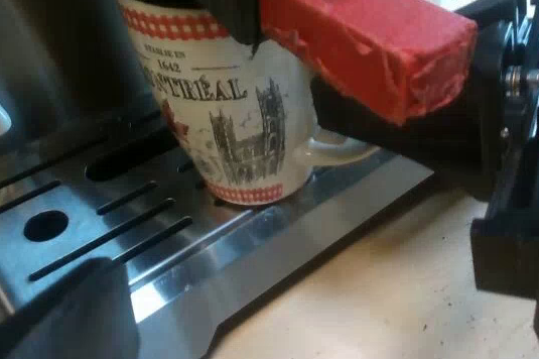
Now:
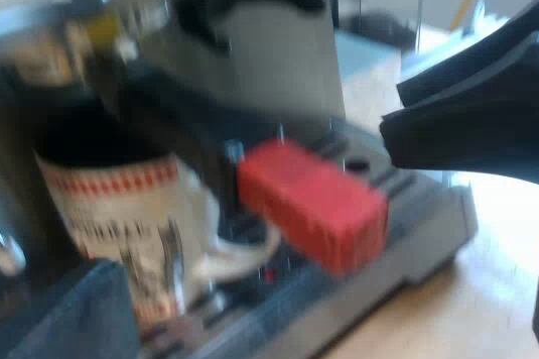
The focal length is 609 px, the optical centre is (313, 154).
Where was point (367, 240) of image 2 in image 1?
[440, 76]
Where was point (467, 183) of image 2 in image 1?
hidden
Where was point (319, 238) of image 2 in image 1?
[374, 71]
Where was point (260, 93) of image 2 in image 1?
out of view
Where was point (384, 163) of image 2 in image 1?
hidden
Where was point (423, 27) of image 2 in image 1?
out of view
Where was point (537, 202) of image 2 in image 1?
out of view
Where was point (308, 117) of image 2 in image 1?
out of view
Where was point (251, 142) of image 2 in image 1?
out of view
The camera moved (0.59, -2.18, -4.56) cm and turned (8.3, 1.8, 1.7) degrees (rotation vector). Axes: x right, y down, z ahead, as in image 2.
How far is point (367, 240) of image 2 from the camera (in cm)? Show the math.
Match in image 1: (440, 76)
Lens distortion: small
With the camera's turn undone = (440, 76) rotated by (-8.3, -1.8, -1.7) degrees = (418, 161)
Shift in y = 161 − 240 = -79 px
Pixels from centre = 161 − 154 = 7 px
Depth = (focal length × move down − pixels from centre × move ahead) ÷ shift = (609 × (-2.18) − 7 × (-4.56)) ÷ (-79) = (-1327.62 − (-31.92)) ÷ (-79) = -1295.7 ÷ (-79) = 16.4 cm
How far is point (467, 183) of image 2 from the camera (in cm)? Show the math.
Match in image 1: hidden, so can't triangulate
Estimated depth ≈ 40.5 cm
